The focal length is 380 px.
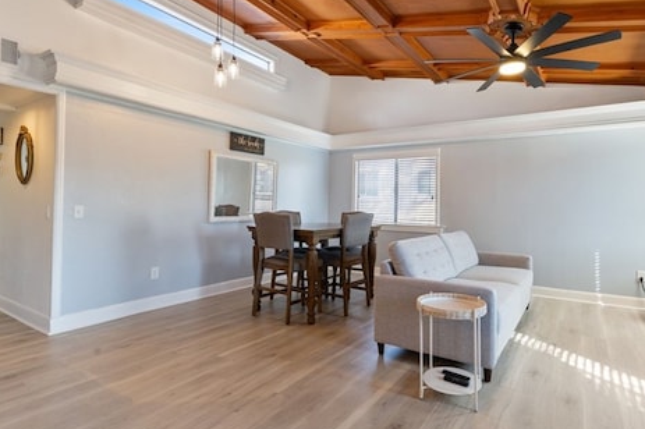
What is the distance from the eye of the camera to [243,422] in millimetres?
2171

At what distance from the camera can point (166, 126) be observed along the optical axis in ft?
14.8

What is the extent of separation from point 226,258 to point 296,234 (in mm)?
1639

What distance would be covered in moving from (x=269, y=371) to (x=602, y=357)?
2666 millimetres

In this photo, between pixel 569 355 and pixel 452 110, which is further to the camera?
pixel 452 110

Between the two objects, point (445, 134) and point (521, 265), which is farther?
point (445, 134)

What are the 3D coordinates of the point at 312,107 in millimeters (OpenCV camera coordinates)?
(-145, -1860, 6589)

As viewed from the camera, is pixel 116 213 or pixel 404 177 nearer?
pixel 116 213

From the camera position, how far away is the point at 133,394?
2.52 metres

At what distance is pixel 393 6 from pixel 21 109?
13.2 ft

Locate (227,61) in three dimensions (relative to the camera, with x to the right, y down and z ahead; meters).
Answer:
(-1.25, -2.05, 5.17)

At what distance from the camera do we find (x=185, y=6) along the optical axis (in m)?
4.53

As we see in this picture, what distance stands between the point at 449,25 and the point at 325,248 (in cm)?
283

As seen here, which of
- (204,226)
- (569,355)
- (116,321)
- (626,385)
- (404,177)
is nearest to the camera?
(626,385)

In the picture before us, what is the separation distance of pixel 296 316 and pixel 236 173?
2.22 meters

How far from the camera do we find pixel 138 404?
2.40 meters

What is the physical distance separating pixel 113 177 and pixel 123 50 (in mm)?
1299

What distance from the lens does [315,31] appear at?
179 inches

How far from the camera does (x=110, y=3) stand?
3.84 metres

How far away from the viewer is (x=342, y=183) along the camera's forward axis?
6835 mm

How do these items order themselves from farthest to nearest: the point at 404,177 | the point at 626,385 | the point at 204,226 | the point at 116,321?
the point at 404,177 > the point at 204,226 > the point at 116,321 > the point at 626,385

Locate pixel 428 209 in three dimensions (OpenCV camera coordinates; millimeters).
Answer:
(1694, -81, 5855)

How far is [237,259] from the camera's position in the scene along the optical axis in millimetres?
5436
